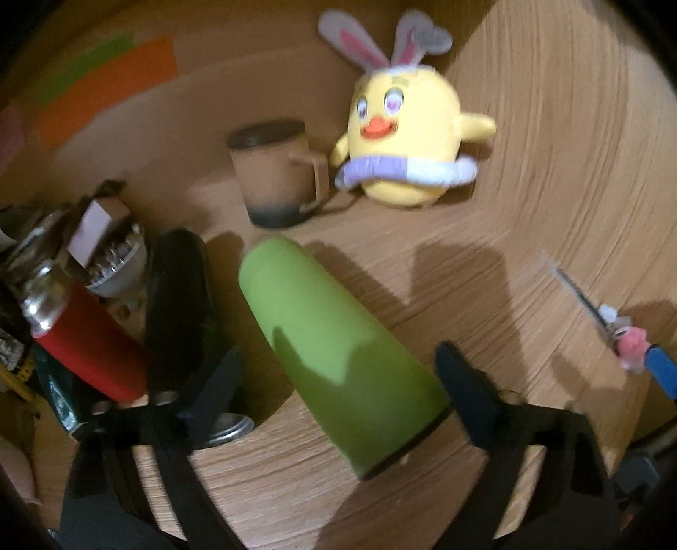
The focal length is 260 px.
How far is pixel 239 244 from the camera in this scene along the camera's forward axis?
0.952ft

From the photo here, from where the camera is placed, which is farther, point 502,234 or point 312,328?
point 502,234

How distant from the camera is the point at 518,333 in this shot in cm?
17.6

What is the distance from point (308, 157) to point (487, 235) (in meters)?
0.22

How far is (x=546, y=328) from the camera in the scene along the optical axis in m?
0.17

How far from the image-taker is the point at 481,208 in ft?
1.01

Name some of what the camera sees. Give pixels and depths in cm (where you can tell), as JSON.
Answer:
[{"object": "black bottle", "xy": [180, 296], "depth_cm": 16.1}, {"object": "pink charm", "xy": [630, 342]}, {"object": "green cup", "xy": [334, 338], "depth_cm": 12.3}, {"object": "red flask", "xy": [84, 342]}, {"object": "brown mug", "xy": [275, 174], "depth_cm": 24.5}, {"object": "yellow plush chick", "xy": [402, 136], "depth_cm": 23.0}]

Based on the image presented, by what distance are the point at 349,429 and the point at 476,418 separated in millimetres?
51

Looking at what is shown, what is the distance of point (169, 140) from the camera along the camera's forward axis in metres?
0.24

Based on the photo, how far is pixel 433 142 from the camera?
0.23 m

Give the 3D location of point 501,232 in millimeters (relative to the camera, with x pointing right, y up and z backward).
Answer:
(199, 53, -271)

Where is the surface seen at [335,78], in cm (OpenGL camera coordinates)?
(-0.4, 26.8, -27.8)

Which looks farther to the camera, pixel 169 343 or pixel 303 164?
pixel 303 164

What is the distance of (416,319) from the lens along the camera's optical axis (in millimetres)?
200

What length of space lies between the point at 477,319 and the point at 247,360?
0.19m

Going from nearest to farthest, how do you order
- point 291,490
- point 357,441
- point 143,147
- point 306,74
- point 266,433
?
1. point 357,441
2. point 291,490
3. point 266,433
4. point 143,147
5. point 306,74

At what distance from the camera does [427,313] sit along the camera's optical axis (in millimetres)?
203

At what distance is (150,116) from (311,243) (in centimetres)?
25.7
